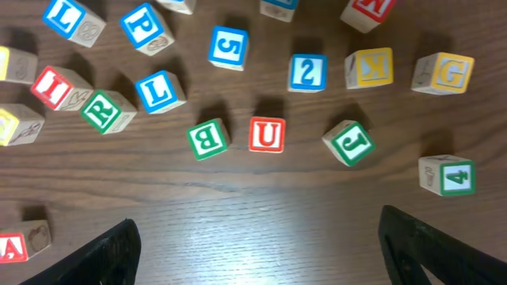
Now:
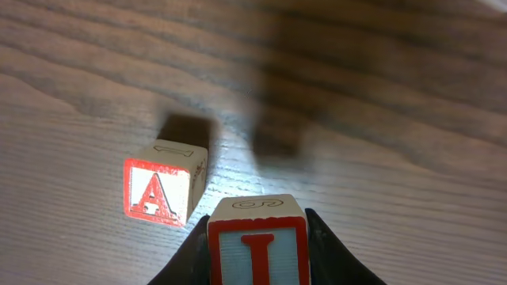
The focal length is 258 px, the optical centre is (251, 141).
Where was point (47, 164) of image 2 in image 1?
out of view
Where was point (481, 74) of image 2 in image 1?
[146, 158]
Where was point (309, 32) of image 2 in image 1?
[73, 159]
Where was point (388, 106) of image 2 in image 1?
[117, 180]
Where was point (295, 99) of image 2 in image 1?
[78, 187]
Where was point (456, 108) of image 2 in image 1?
[144, 173]
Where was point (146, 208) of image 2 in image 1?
[8, 256]
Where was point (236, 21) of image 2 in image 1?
[43, 161]
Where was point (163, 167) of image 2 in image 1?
[11, 234]
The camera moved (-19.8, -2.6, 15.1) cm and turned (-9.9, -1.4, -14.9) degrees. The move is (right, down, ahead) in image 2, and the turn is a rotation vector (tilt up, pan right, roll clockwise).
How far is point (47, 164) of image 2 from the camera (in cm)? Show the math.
In image 1: out of view, so can't triangulate
Estimated depth: about 14.9 cm
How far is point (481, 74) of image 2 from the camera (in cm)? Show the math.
In image 1: (146, 158)
Lens distortion: small
Without the rotation = (146, 158) rotated by (9.9, 1.4, 14.9) degrees = (157, 87)
Shift in x = 157 - 481 = -324 px
Pixels from centre = 157 - 251 = -94 px
Depth = (focal length * move right - pixels from centre * move ahead) / shift = (258 * (-19.8) - (-94) * 15.1) / (-324) = (-5108.4 - (-1419.4)) / (-324) = -3689 / (-324) = 11.4 cm
